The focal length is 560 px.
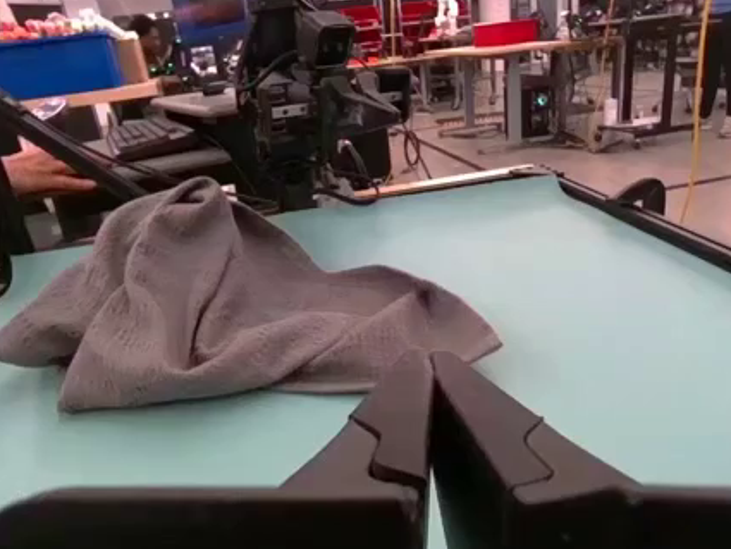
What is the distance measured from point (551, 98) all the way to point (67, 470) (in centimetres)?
480.6

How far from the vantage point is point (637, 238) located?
1.943 feet

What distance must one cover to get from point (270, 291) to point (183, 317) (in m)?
0.089

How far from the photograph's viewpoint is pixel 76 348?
0.459m

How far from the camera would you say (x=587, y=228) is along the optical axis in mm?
631

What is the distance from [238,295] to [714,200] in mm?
3423

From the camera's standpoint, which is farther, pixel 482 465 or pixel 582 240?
pixel 582 240

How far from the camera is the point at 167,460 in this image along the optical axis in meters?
0.360

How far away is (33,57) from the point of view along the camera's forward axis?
1.610 metres

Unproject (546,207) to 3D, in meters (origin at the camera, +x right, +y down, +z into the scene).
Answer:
(0.231, -0.086, 0.713)

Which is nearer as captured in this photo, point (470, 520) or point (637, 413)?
point (470, 520)

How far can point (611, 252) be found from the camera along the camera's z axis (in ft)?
1.857

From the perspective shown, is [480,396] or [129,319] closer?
[480,396]

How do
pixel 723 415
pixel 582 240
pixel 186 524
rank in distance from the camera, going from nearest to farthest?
pixel 186 524
pixel 723 415
pixel 582 240

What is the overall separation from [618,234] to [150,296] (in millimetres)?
480

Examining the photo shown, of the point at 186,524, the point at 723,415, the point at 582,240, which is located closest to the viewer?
the point at 186,524

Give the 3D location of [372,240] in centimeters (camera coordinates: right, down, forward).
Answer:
(0.8, -4.0, 65.6)

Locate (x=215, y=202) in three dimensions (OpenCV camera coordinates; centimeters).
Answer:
(-13.1, -6.3, 49.2)

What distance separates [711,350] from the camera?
397 mm

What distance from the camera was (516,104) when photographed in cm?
453.5

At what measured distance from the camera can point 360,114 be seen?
58.9cm

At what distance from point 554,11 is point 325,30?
4279mm

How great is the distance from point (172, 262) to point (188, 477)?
183 mm
